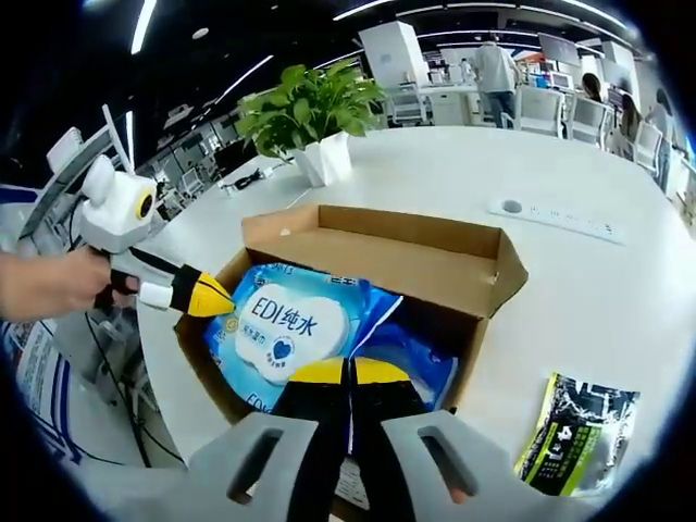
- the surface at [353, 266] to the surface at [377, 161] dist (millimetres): 505
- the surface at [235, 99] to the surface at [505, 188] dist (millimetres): 6897
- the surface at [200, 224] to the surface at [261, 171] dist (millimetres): 347
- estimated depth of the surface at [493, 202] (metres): 0.342
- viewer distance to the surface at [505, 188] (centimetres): 36.2
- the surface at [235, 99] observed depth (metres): 4.600
